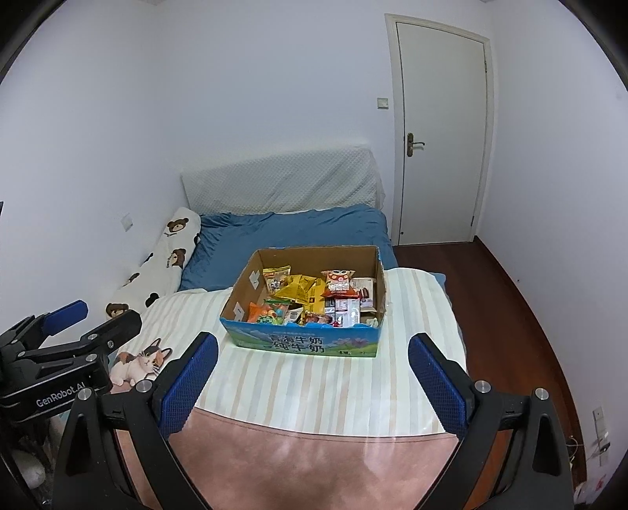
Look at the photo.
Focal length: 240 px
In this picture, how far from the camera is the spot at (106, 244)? 3.1 ft
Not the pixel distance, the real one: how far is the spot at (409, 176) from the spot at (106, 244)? 6.9 ft
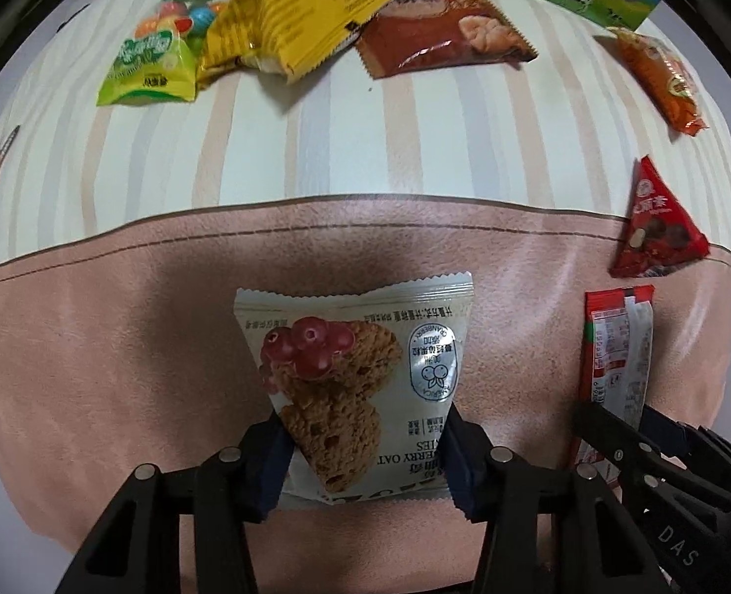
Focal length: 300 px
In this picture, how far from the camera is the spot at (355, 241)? 0.4 ft
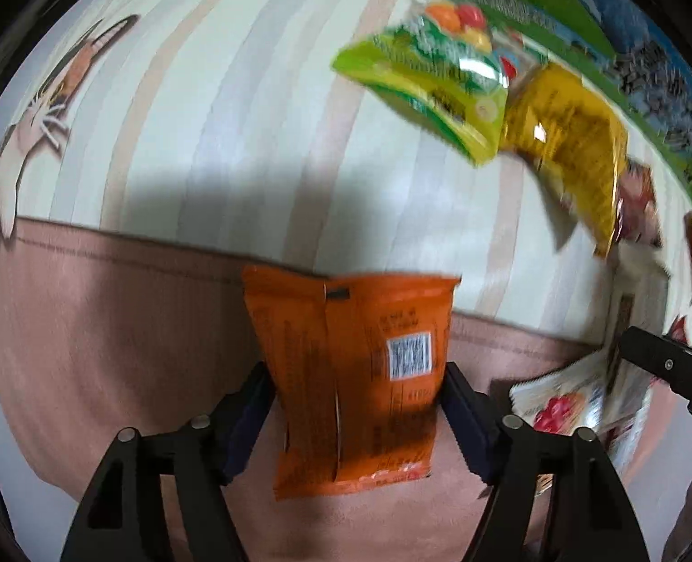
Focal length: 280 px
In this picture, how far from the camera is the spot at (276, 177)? 0.3 ft
